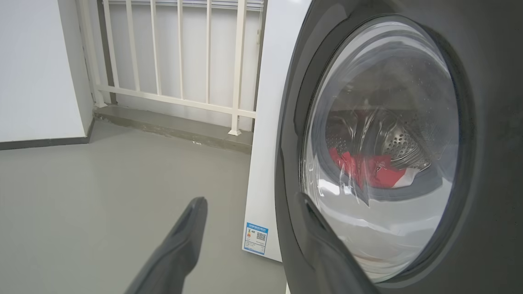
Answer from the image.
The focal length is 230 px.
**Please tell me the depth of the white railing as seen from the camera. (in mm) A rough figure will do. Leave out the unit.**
1182

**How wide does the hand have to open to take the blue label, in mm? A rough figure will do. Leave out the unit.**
62

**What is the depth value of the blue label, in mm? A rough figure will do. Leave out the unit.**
614

